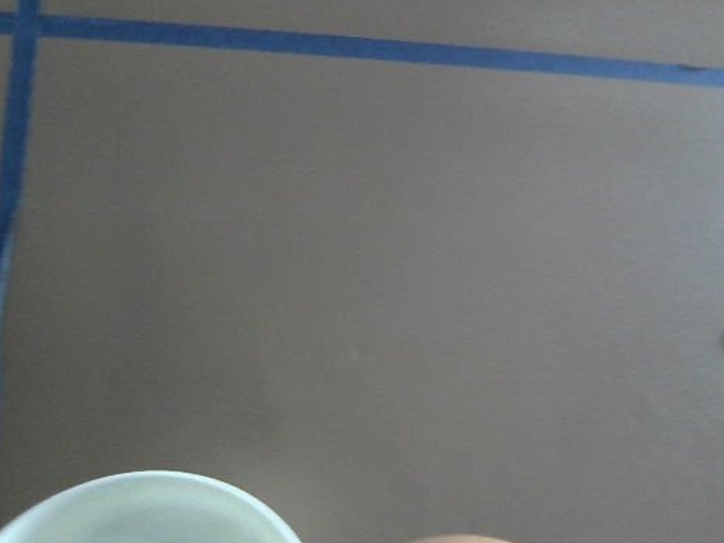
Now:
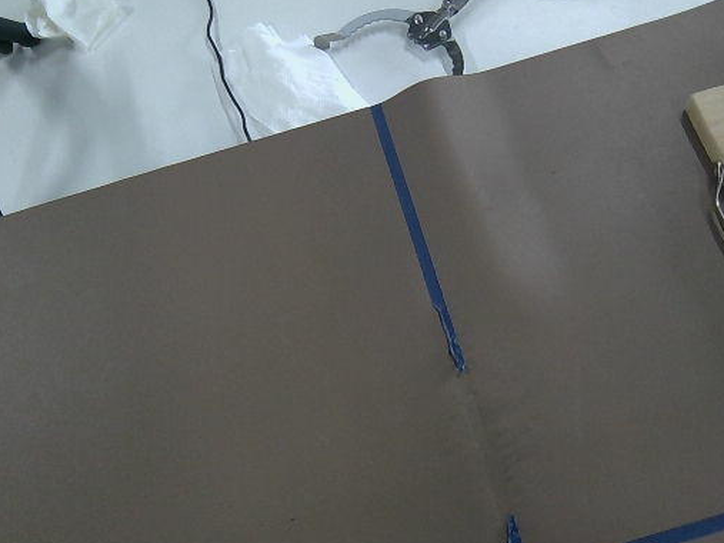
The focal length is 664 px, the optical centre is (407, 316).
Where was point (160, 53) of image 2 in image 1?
out of view
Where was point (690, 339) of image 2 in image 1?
out of view
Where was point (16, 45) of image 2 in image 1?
out of view
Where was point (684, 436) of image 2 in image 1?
out of view
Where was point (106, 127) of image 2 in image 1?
out of view
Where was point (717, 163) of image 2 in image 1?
out of view
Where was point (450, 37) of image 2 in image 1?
out of view
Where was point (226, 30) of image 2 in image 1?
out of view
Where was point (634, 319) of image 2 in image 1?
out of view
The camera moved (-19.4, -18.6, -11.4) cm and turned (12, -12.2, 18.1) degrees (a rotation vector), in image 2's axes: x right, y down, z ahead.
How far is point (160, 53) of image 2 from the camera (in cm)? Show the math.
Match in image 1: out of view, so can't triangulate
Depth ≈ 75.9 cm
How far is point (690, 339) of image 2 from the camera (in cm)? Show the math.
Match in image 1: out of view, so can't triangulate
Depth ≈ 47.7 cm
